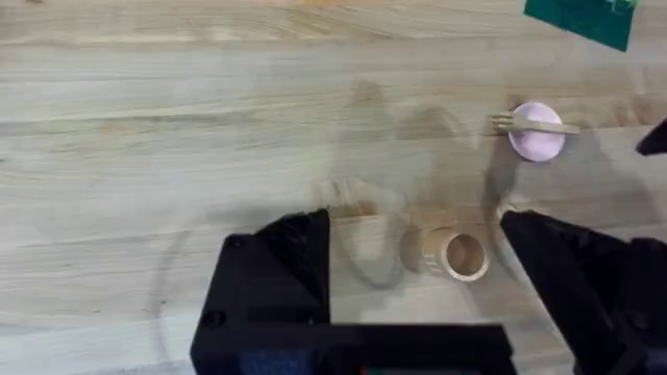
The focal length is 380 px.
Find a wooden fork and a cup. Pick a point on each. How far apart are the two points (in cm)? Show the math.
Wooden fork: at (508, 121), depth ~ 48.7 cm
Cup: at (462, 246), depth ~ 44.3 cm
Offset across the image ~ 17.1 cm
Depth offset = 48.7 - 44.3 = 4.4 cm
Straight-line distance = sqrt(offset across the image**2 + depth offset**2) = sqrt(17.1**2 + 4.4**2) = 17.7 cm
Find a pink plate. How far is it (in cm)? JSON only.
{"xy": [538, 146], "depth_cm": 49.8}
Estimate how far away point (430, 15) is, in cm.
51.0
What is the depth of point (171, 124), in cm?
44.4
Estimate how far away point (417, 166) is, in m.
0.48
